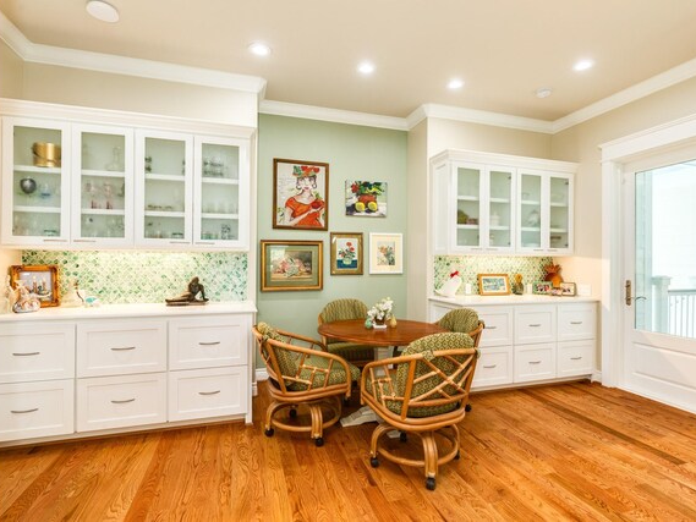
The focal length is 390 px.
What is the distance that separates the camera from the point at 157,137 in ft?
10.4

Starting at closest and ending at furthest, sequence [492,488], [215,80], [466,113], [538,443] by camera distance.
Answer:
1. [492,488]
2. [538,443]
3. [215,80]
4. [466,113]

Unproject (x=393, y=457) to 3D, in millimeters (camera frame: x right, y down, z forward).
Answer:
(282, 1216, 2394)

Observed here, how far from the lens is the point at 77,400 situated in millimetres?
2794

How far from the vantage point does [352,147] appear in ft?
14.6

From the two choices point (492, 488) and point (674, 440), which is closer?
point (492, 488)

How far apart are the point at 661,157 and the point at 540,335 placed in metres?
2.05

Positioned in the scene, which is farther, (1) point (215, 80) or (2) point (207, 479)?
(1) point (215, 80)

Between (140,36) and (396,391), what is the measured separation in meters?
3.19

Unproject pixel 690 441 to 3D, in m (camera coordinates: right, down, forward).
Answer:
(2.53, 1.33, 2.80)

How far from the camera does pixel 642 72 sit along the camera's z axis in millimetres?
3441

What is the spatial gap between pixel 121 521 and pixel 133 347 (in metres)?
1.20

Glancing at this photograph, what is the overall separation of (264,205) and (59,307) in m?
1.97

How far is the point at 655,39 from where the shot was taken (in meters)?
2.93

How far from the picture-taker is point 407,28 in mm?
2871

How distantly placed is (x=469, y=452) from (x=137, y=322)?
2.55m

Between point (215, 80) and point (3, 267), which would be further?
point (215, 80)

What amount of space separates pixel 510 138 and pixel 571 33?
5.77ft

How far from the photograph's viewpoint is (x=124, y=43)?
10.2 ft

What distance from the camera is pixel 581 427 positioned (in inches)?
121

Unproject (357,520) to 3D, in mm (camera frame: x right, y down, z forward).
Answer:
(52, 1327, 1990)

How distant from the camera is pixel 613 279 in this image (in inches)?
157

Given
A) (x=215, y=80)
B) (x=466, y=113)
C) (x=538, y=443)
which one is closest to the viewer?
(x=538, y=443)
